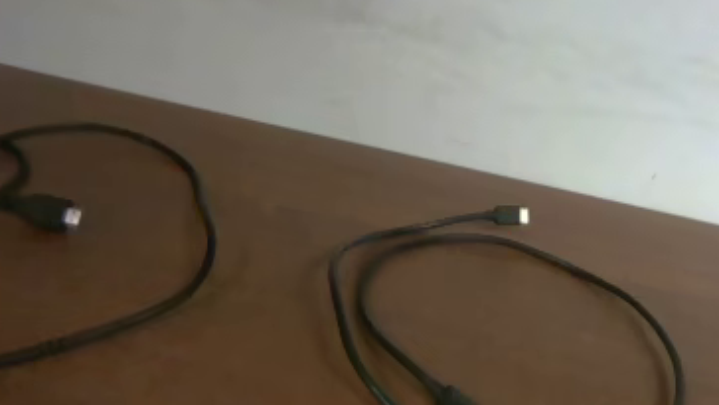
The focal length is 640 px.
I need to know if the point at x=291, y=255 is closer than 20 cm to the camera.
nope
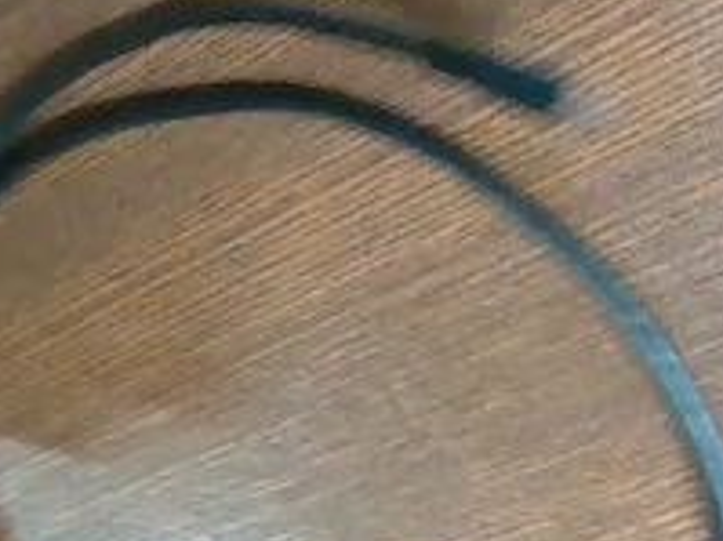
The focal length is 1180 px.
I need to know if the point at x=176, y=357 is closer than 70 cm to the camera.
yep
